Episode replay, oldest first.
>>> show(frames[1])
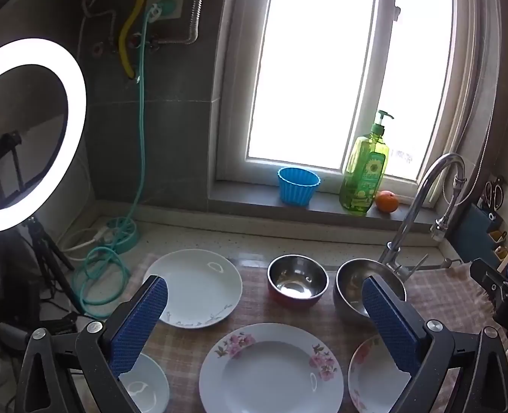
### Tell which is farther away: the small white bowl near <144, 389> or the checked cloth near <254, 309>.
the checked cloth

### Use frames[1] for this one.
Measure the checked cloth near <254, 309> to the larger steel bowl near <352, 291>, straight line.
7.3 inches

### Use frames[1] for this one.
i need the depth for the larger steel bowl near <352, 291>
15.2 inches

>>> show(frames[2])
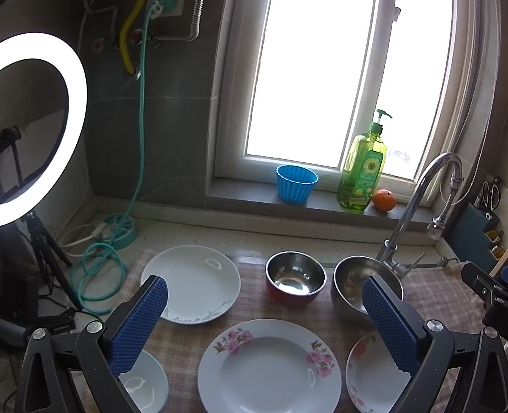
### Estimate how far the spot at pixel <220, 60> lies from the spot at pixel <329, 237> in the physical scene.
21.1 inches

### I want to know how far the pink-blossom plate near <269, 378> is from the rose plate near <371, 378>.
6.9 inches

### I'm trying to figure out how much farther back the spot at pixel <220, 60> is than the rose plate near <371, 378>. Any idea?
7.0 inches

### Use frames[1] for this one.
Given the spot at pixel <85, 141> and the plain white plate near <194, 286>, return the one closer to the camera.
the plain white plate near <194, 286>

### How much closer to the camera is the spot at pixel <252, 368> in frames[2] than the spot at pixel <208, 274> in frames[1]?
6.3 inches

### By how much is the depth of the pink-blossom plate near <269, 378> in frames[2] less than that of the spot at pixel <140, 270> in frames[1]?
5.6 inches

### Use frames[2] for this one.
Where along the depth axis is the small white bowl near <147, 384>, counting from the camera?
9.1 inches

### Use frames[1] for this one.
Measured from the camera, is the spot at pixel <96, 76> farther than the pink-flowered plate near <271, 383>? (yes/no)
yes

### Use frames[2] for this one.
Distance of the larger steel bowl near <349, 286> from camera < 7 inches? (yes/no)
no

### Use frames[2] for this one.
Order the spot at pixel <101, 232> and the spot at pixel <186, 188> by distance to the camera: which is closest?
the spot at pixel <101, 232>

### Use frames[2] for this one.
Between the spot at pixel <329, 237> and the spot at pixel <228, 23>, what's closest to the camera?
the spot at pixel <228, 23>

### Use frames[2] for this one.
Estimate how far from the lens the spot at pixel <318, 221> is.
24.1 inches

